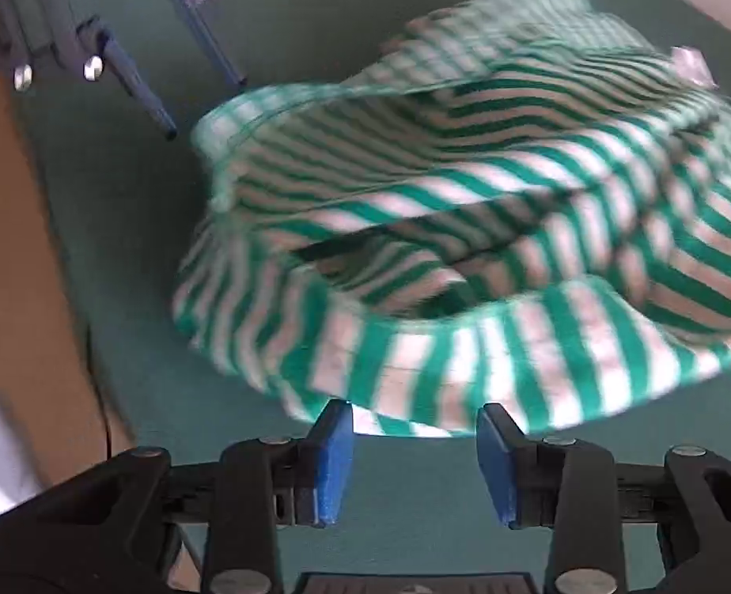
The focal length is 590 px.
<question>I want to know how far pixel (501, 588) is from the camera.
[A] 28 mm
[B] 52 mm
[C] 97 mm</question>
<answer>B</answer>
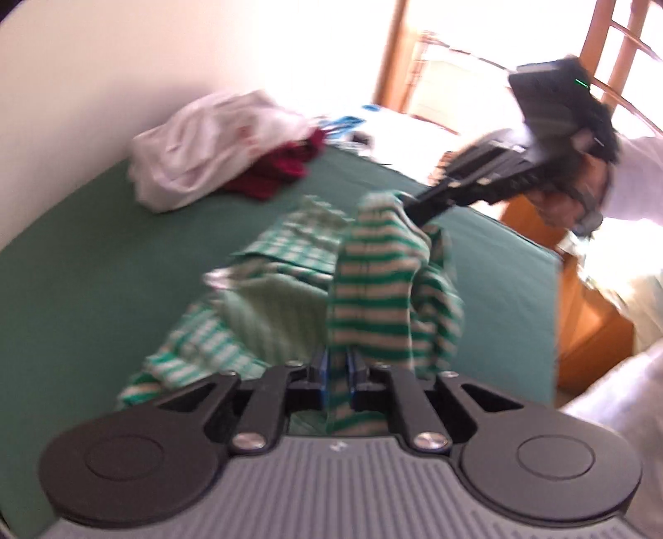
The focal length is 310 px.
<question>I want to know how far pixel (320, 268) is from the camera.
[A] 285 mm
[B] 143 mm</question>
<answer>A</answer>
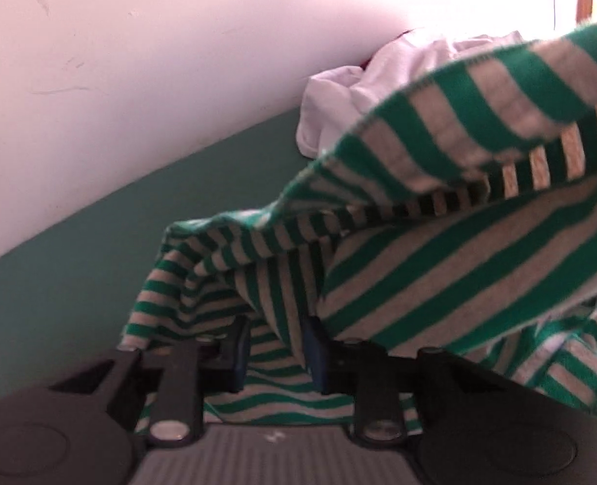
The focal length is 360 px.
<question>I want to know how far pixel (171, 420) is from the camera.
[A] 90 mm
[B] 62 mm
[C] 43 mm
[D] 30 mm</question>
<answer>B</answer>
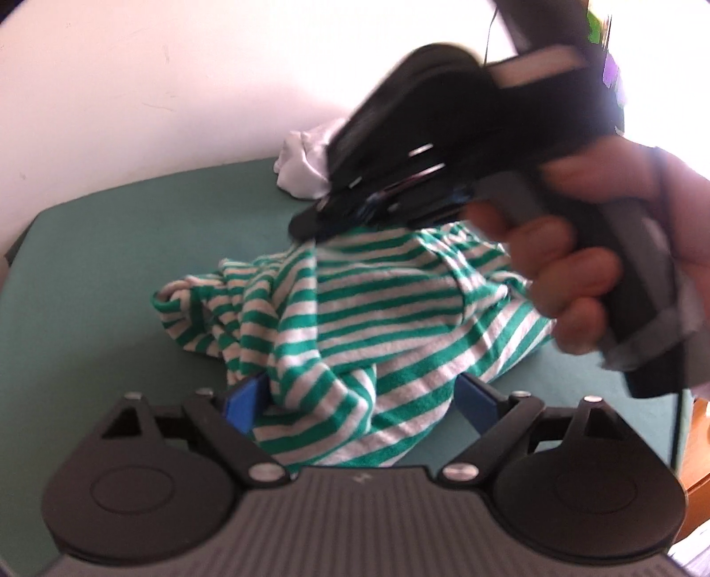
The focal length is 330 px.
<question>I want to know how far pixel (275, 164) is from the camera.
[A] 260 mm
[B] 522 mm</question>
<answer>B</answer>
